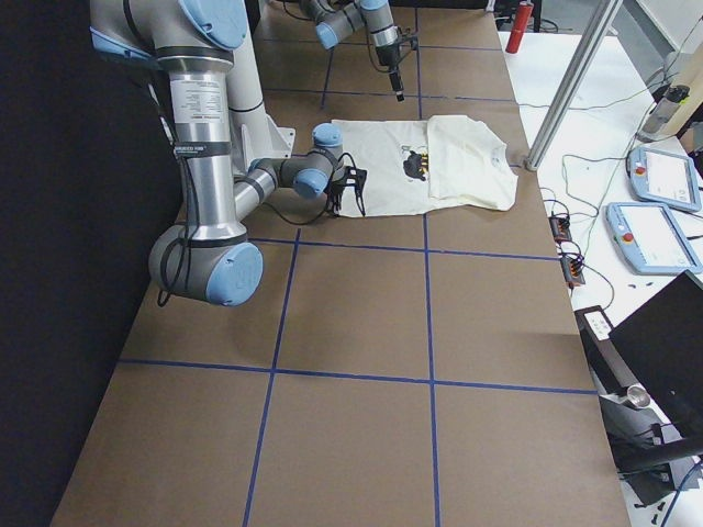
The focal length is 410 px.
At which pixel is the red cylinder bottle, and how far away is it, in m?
(524, 15), 1.957 m
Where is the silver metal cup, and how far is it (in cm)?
(637, 393), 106.9 cm
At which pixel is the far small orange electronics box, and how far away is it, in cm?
(559, 225), 138.2 cm
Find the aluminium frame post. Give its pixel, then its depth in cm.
(601, 19), 102.3 cm
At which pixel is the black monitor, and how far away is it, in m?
(661, 342), 0.869 m
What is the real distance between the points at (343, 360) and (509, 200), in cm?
77.7
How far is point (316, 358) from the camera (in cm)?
103.9
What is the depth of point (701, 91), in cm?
156.2
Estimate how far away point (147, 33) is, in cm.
61.6
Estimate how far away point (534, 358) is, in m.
1.039
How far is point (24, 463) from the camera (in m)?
0.810
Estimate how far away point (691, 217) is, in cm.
145.0
